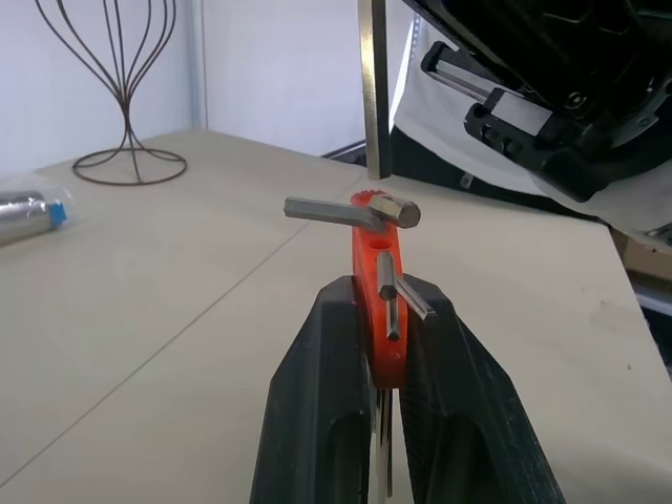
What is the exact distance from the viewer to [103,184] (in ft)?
1.93

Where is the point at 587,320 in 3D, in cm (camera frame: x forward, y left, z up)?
(42.0, -25.5, -6.8)

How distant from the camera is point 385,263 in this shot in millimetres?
81

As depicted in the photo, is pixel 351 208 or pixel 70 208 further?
pixel 70 208

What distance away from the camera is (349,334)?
2.72 inches

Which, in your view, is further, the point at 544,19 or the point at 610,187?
the point at 610,187

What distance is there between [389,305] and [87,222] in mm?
513

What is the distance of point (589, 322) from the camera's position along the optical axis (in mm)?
417

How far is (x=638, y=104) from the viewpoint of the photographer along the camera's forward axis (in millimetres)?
106

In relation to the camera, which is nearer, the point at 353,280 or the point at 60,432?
the point at 353,280

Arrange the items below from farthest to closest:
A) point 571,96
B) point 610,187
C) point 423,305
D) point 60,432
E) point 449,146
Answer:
point 449,146 → point 60,432 → point 610,187 → point 571,96 → point 423,305

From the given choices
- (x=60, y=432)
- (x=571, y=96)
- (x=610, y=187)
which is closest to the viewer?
(x=571, y=96)

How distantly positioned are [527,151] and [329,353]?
88 millimetres

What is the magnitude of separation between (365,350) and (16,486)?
9.97 inches

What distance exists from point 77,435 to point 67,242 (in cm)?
26.5

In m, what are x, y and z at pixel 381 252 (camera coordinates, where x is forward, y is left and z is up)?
(0.084, -0.009, 0.000)

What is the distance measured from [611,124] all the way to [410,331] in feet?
0.28

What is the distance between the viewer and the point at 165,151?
0.72 metres

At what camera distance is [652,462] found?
0.28 meters

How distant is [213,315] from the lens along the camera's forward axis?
1.188 ft

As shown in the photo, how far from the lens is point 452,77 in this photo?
13.6 cm

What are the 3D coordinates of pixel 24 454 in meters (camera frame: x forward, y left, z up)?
(0.238, 0.182, -0.117)

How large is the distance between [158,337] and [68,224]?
247 millimetres
